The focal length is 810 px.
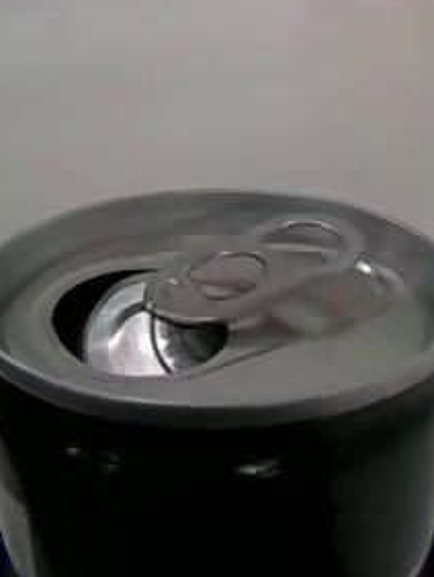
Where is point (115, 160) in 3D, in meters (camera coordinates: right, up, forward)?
(-0.040, 0.051, 0.320)

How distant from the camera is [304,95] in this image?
356mm

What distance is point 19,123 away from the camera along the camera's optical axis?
1.155 feet

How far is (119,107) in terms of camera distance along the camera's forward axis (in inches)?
14.07

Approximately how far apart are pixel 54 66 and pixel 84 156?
0.099 meters

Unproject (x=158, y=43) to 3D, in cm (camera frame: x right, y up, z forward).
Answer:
(-3.0, 12.7, 41.4)

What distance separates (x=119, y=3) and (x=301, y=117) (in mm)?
183

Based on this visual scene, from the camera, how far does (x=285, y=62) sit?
386mm

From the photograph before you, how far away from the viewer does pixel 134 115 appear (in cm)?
35.1

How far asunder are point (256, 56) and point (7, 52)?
0.133 m

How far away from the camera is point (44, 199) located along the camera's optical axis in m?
0.300

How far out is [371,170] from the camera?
0.995ft

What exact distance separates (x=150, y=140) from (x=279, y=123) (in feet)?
0.178

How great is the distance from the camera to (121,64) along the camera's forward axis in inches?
15.55

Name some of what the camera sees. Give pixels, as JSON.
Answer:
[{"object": "aluminum can", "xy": [215, 500]}]
